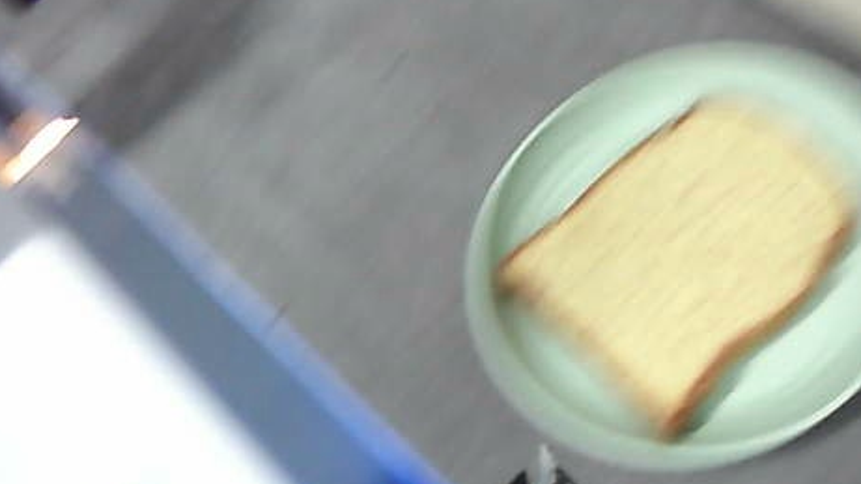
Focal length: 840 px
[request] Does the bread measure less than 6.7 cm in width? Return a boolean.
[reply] False
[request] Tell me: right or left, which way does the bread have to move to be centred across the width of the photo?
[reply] Left.
